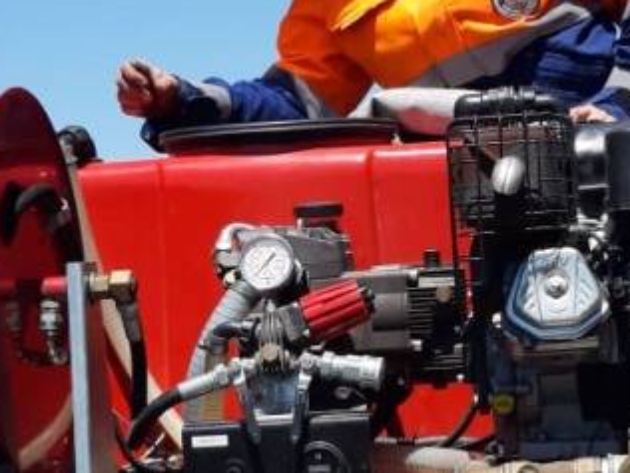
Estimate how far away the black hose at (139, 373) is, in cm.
375.5
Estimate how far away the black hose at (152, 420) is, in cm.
351.0
